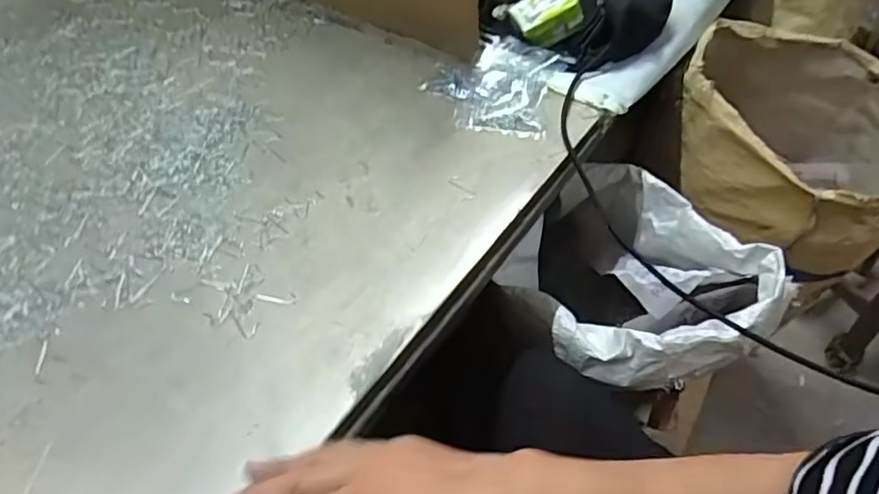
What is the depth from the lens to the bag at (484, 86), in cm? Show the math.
Edges: (418, 87), (543, 124)
Physical span across the view ≈ 13.9 cm
Span in the image = √((543 − 418)² + (124 − 87)²) = 130 px
Focal length ≈ 620 px
Distance from the camera = focal length × physical span / span in the image = 620 × 13.9 / 130 = 66.3 cm
